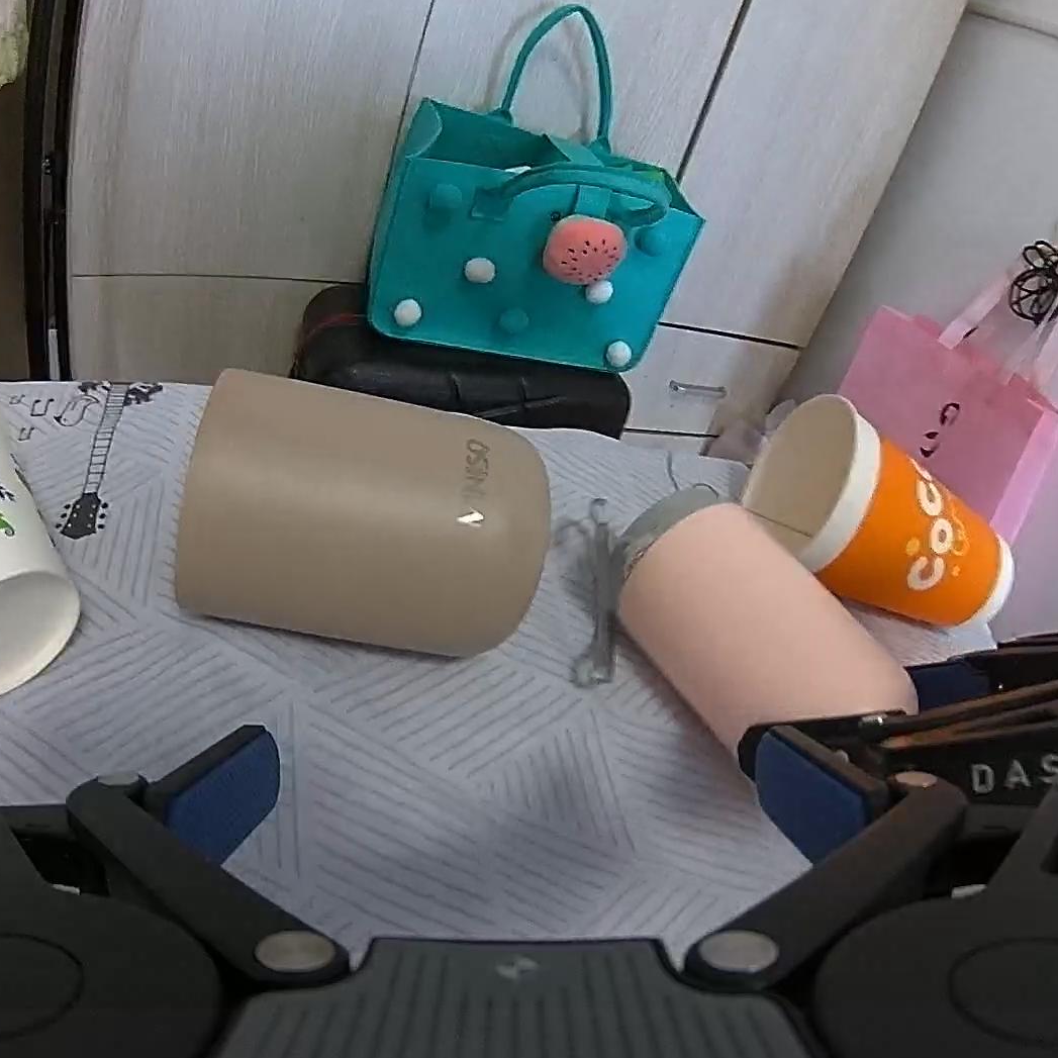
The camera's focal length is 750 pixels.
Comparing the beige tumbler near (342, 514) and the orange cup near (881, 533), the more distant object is the orange cup.
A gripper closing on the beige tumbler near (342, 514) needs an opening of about 71 mm.
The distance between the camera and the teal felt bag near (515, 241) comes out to 629 mm.
